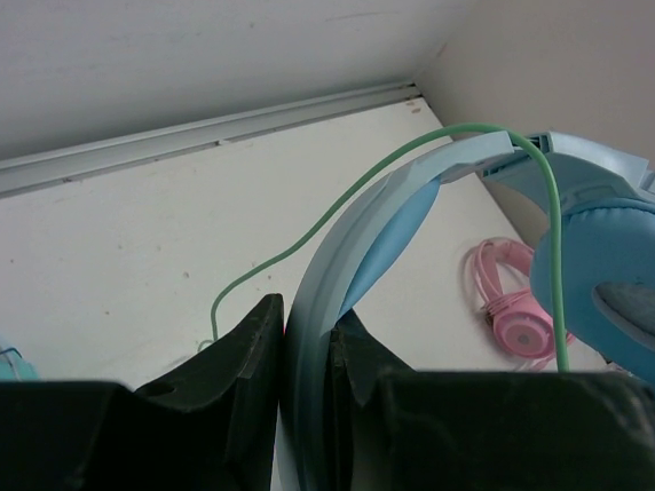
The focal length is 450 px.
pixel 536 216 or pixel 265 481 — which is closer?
pixel 265 481

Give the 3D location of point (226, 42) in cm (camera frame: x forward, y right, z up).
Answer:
(58.1, -13.1, 26.2)

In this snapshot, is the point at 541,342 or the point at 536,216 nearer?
the point at 541,342

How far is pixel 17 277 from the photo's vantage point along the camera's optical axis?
455mm

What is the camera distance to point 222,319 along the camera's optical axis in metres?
0.537

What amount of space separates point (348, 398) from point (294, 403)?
0.077m

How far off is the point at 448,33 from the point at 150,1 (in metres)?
0.640

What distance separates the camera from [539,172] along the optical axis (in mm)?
151

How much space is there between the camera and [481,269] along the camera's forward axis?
74.8 centimetres

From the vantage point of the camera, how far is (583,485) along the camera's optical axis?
0.095ft

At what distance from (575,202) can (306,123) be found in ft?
2.133

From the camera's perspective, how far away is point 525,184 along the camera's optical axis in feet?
0.518

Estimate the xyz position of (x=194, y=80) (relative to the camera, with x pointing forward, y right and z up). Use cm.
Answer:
(60.7, -18.1, 22.3)

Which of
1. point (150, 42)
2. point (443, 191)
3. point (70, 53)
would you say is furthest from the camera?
point (443, 191)

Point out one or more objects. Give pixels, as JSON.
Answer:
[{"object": "thin green cable", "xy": [297, 242]}]

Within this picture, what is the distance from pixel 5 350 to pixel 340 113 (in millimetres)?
631

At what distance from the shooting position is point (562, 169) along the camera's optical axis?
0.505ft

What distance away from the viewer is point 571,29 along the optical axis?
76.6 cm
